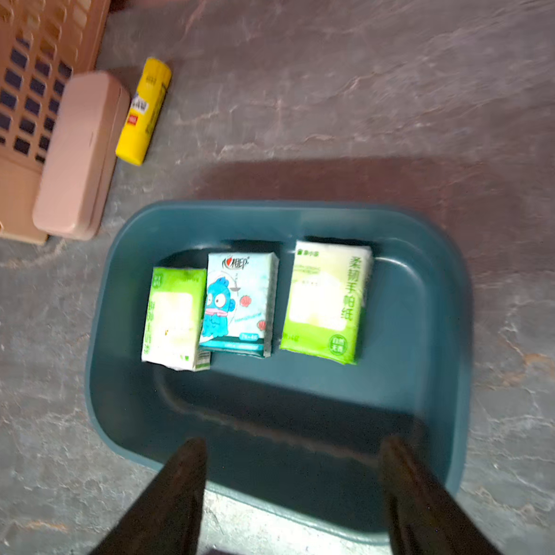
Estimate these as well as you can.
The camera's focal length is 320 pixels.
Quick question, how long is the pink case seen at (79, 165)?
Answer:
approx. 6.5 in
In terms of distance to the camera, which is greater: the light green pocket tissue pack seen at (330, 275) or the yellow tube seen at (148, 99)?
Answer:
the yellow tube
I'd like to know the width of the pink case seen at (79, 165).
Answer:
approx. 2.8 in
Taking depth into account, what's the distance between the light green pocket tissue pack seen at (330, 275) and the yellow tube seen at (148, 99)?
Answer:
approx. 10.0 in
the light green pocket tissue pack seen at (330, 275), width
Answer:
approx. 2.0 in
